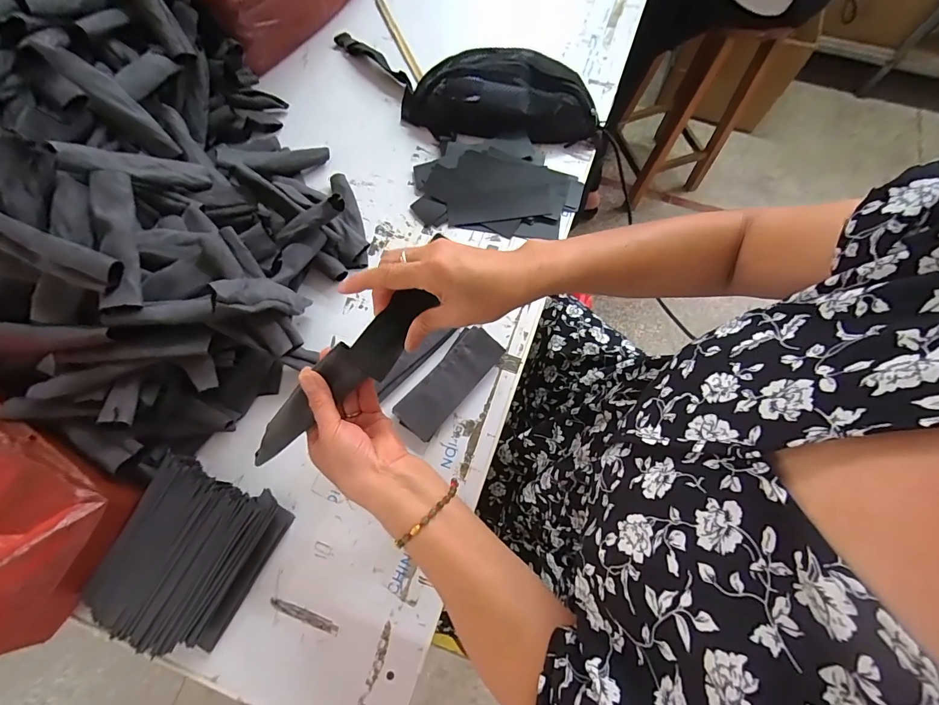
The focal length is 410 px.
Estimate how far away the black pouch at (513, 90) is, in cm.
62.0
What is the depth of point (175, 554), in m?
0.403
